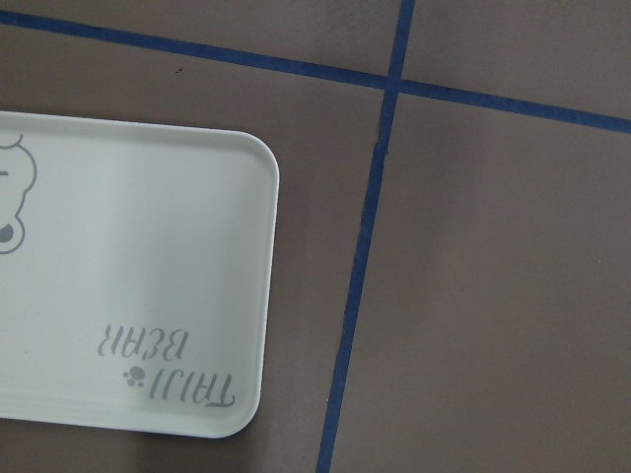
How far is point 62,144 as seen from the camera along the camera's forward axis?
0.341 m

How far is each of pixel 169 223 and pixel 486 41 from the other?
0.905 ft

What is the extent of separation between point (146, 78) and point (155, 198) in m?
0.091

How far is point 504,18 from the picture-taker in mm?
344

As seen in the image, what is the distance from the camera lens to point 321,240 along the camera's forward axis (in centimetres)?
34.4

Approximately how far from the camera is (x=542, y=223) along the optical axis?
345 mm

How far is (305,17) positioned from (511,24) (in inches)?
6.14

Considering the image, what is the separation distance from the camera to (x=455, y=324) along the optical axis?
1.134 feet

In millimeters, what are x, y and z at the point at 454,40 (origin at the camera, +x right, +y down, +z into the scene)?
(104, -147, 344)

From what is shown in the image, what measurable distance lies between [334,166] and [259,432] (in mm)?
209

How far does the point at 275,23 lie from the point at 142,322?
247 millimetres

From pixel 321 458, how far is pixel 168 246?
0.198 metres

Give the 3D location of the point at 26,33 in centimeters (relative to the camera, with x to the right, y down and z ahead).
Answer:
(-22.0, -15.2, 34.2)

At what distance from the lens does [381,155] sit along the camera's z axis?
34.4cm

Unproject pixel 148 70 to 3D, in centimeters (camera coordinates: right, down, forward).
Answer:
(-12.7, -12.4, 34.3)

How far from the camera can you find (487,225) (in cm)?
34.5

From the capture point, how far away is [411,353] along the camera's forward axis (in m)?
0.346

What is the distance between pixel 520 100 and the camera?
1.131ft
